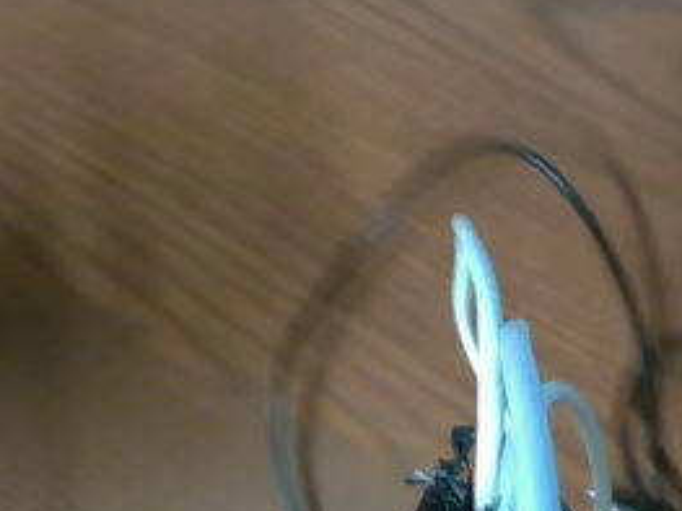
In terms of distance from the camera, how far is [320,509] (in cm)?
35.9

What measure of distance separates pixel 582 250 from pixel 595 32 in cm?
12.2

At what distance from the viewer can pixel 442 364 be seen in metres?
0.372

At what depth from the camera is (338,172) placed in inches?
16.40

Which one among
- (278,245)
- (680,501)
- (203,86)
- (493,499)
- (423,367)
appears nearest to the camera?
(493,499)

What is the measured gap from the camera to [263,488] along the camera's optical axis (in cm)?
36.7

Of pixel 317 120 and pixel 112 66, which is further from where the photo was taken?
pixel 112 66

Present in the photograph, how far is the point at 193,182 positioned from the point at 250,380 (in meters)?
0.105

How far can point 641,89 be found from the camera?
404mm

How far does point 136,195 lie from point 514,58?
0.660 feet

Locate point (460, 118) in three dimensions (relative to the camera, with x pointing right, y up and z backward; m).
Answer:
(0.061, 0.069, -0.416)

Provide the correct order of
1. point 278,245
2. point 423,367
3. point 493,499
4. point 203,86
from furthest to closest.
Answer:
point 203,86
point 278,245
point 423,367
point 493,499

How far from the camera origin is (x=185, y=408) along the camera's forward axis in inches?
15.19

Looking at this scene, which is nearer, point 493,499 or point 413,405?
point 493,499

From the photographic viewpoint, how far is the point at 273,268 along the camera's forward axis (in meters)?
0.404

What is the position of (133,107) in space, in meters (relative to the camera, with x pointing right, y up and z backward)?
(-0.104, 0.076, -0.449)

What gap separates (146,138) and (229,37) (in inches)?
2.76

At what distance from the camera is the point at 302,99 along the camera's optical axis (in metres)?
0.435

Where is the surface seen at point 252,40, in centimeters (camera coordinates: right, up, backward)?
(-4.4, 11.4, -45.4)

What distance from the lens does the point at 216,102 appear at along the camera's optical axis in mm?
443

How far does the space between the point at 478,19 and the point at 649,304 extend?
0.176 meters

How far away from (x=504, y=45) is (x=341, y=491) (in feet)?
0.769
